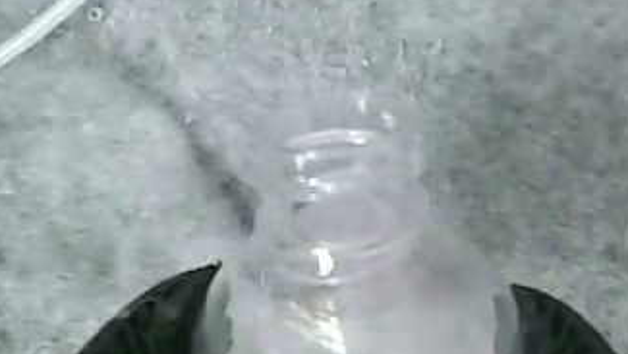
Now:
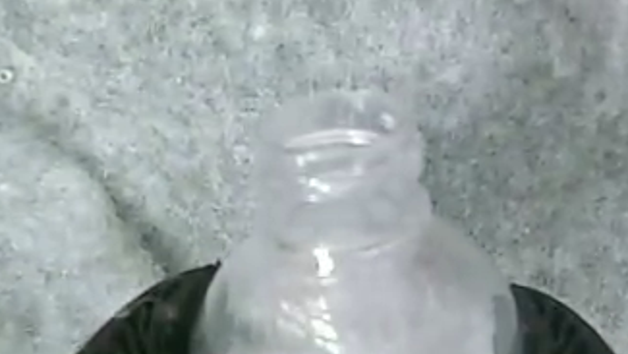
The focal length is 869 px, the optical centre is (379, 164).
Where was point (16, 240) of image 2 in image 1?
[95, 180]
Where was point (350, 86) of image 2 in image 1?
[440, 48]
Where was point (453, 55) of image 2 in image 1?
[547, 24]
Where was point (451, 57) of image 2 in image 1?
[544, 26]
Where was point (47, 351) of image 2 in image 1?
[120, 292]
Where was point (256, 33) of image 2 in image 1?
out of view
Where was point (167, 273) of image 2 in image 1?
[242, 223]
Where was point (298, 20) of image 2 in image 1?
out of view
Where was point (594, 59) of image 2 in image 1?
out of view
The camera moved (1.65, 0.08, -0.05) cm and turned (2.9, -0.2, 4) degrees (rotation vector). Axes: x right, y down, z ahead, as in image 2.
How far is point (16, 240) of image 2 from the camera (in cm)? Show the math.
Same point in image 1: (95, 180)
Lens distortion: small
Without the rotation = (95, 180) rotated by (-2.9, 0.2, -4) degrees = (101, 244)
Disparity in x = 101 − 16 = 85 px
Pixels from centre = 101 − 379 = -278 px
Depth = (focal length × move right − pixels from centre × move ahead) ÷ disparity = (869 × 1.65 − (-278) × (-0.05)) ÷ 85 = (1433.85 − 13.9) ÷ 85 = 1419.95 ÷ 85 = 16.7 cm
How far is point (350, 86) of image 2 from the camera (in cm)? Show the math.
Same point in image 1: (440, 48)
Lens distortion: small
Without the rotation = (440, 48) rotated by (-2.9, 0.2, -4) degrees = (436, 88)
Disparity in x = 436 − 350 = 86 px
Pixels from centre = 436 − 379 = 57 px
Depth = (focal length × move right − pixels from centre × move ahead) ÷ disparity = (869 × 1.65 − 57 × (-0.05)) ÷ 86 = (1433.85 − (-2.85)) ÷ 86 = 1436.7 ÷ 86 = 16.7 cm
